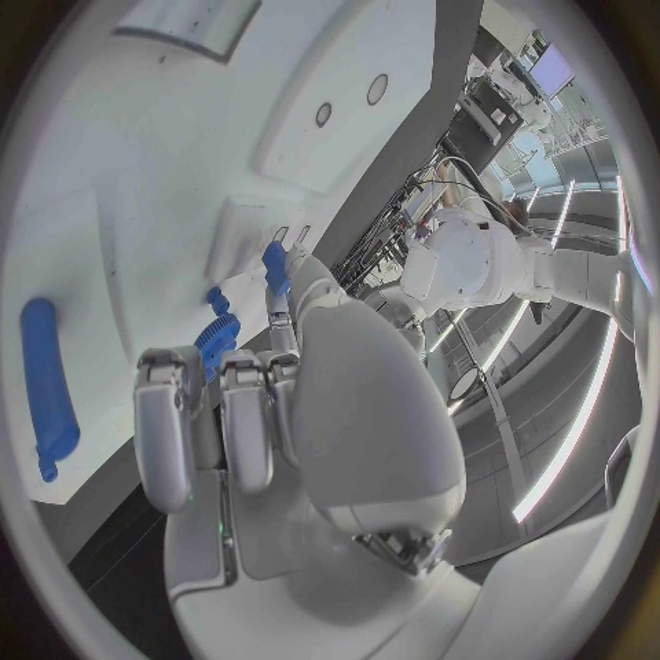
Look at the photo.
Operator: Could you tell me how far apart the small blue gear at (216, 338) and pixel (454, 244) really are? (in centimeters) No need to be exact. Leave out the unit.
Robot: 26
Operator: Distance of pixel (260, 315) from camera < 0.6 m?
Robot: yes
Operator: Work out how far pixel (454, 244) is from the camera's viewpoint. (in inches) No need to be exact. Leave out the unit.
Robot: 7
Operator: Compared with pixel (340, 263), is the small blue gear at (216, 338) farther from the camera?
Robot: no
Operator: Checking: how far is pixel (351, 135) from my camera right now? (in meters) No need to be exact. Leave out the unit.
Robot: 0.11
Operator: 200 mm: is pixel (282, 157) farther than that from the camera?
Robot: no
